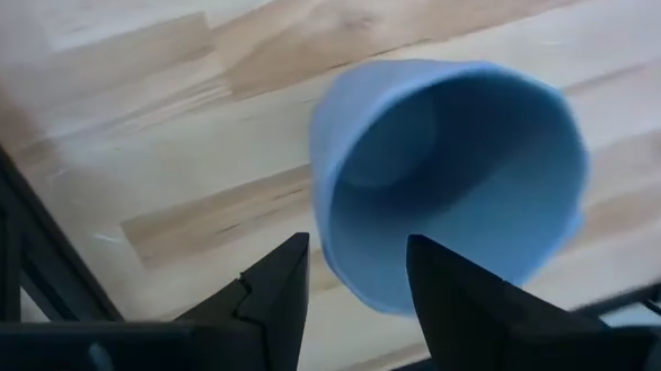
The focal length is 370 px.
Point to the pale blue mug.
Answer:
(448, 182)

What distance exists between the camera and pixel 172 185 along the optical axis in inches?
7.99

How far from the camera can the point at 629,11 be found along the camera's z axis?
200 millimetres

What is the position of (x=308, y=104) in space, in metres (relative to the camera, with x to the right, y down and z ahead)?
(-0.012, -0.043, 0.195)

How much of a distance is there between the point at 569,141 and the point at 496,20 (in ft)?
0.346

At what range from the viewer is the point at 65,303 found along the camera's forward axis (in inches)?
8.15

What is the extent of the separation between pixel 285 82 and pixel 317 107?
2.1cm

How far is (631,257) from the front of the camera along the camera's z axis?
28.9cm

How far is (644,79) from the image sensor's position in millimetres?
221

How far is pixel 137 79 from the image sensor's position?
0.176 metres

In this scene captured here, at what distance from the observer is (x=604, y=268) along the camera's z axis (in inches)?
11.42

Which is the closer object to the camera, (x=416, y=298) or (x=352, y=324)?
(x=416, y=298)

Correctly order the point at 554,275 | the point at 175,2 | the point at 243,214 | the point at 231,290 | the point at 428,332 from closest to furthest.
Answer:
the point at 231,290 < the point at 428,332 < the point at 175,2 < the point at 243,214 < the point at 554,275

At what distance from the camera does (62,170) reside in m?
0.189

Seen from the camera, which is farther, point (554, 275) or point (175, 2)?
point (554, 275)

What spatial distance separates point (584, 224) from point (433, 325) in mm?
241

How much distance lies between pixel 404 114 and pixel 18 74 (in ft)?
0.618

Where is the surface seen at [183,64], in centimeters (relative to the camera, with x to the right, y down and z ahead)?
(-7.2, -5.9, 17.6)
